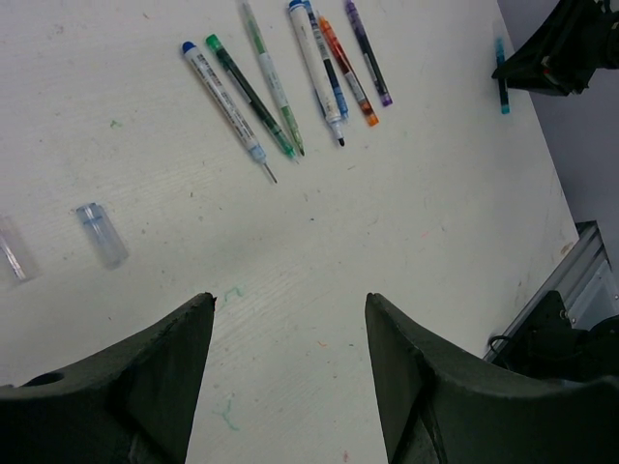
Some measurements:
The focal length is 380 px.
remaining TCP advance to the purple pen at 358,29? A rough figure will do. Close to 0.33 metres.
Do I correct left or right to get aligned with the purple pen at 358,29? My answer: right.
How much more must the gripper move forward for its fingers to be level with the teal pen at 214,43? A rough figure will do. 0.23 metres ahead.
Is the gripper lined up with the teal pen at 214,43 to within 0.037 metres? no
